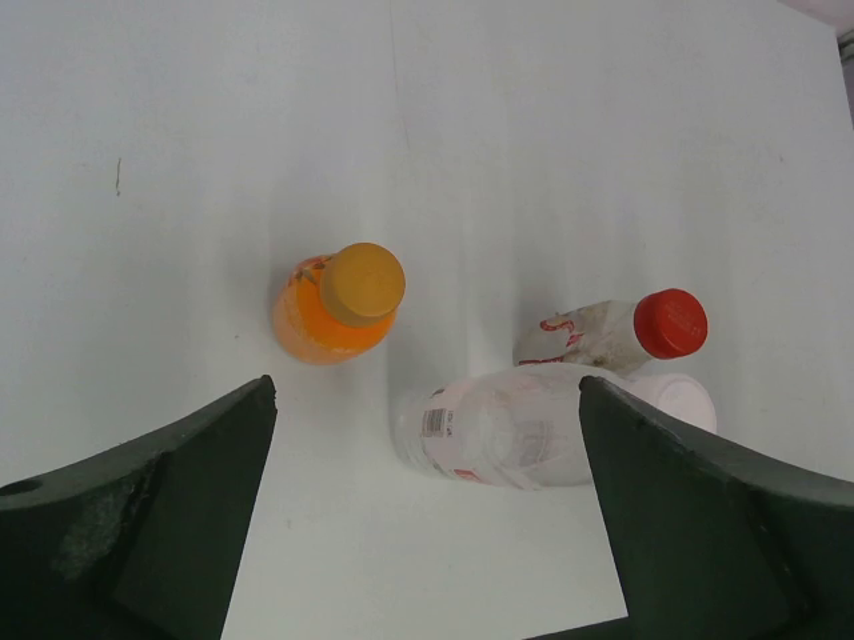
In image coordinates where x increases rightward, what sign, negative or positive, does the horizontal displacement from the red cap at (671, 326) to the bottle at (336, 306) have?
Answer: negative
Is a left pan the correct fix for the red cap at (671, 326) being off-centre?
Answer: no
